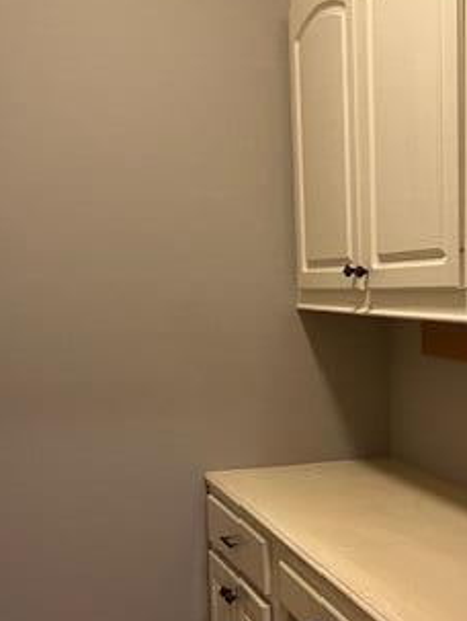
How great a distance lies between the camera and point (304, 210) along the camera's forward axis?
2.69m

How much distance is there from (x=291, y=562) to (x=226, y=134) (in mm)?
1325

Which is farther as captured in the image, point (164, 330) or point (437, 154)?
point (164, 330)

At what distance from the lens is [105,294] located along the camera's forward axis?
8.98 ft

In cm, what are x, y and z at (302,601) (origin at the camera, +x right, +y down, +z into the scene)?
(15, 63, 198)

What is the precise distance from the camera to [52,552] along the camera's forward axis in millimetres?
2723

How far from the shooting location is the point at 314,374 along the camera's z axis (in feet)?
9.54

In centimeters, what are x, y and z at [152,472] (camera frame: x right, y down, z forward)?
(-24, 48, 279)

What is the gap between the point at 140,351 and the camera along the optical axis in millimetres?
2769

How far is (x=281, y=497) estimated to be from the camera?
2.48 meters

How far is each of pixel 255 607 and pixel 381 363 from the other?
954 mm

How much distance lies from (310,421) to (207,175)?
806 mm

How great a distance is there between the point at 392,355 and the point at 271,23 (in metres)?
1.05

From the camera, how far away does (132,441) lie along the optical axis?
278 cm

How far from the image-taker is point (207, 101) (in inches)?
110

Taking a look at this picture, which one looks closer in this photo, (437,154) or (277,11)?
(437,154)

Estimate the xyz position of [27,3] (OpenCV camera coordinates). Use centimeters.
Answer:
(-55, -82, 267)

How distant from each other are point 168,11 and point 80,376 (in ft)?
3.49

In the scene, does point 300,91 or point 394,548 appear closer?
point 394,548

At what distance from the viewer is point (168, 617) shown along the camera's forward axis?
2818 millimetres

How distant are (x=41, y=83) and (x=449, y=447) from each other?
1500 mm
